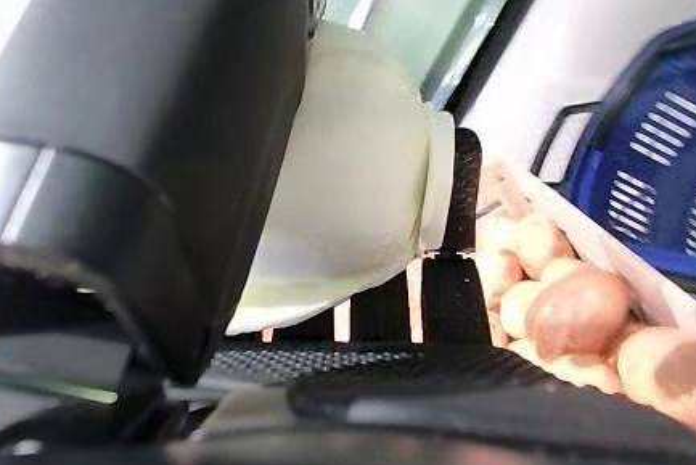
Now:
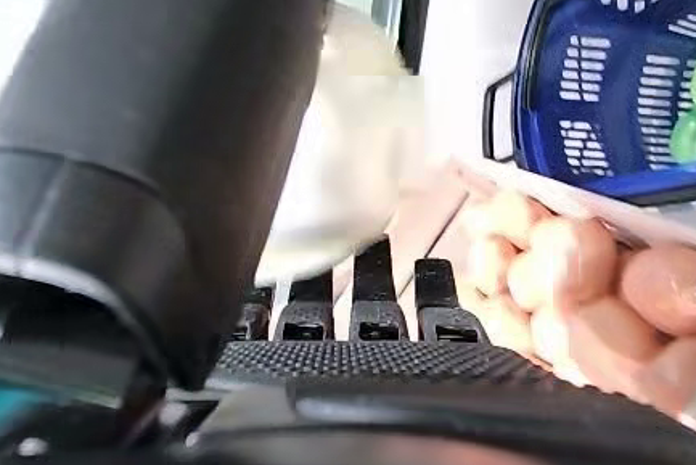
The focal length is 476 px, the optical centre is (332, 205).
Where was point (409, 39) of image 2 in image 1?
[503, 28]
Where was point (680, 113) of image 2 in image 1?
out of view
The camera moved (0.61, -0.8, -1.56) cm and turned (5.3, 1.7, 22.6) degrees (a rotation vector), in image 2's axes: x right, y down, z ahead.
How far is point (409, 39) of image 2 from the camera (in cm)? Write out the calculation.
In image 1: (503, 28)
Lens distortion: small
With the camera's turn undone = (503, 28) rotated by (-5.3, -1.7, -22.6) degrees = (413, 30)
Shift in y = 30 - 39 = -9 px, too small to triangulate
Depth by eye ≈ 128.5 cm
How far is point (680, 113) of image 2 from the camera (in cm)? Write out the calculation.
In image 1: out of view, so can't triangulate
Depth by eye ≈ 61.6 cm
